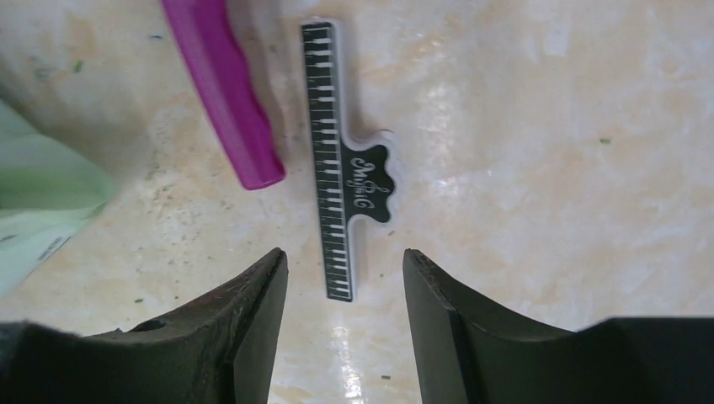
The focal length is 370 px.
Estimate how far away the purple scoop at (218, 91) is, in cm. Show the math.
True span ~ 2.2 cm
Endpoints: (201, 98), (250, 80)
Apparent span = sqrt((250 - 201)**2 + (98 - 80)**2) = 52 px
Depth = focal length * true span / apparent span = 370 * 2.2 / 52 = 15.7 cm
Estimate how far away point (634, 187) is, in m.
0.200
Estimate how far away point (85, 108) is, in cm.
17.7
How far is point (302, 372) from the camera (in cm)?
24.3
